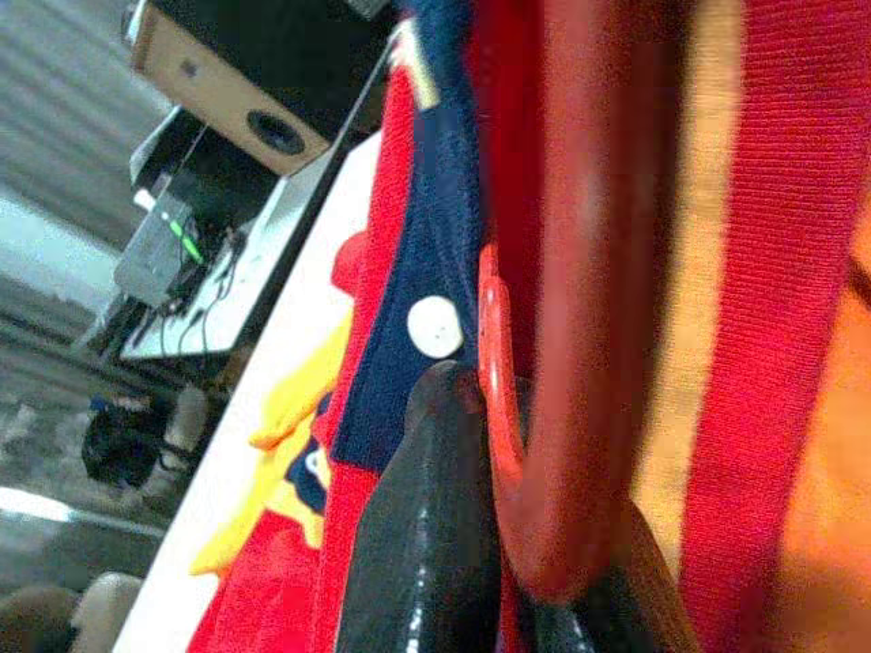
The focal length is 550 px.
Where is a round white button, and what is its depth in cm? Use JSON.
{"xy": [437, 327], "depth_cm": 11.1}
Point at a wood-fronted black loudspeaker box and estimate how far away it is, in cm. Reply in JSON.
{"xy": [230, 82], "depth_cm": 92.5}
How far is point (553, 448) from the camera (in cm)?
6.3
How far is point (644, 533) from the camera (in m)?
0.07
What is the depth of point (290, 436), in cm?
48.8
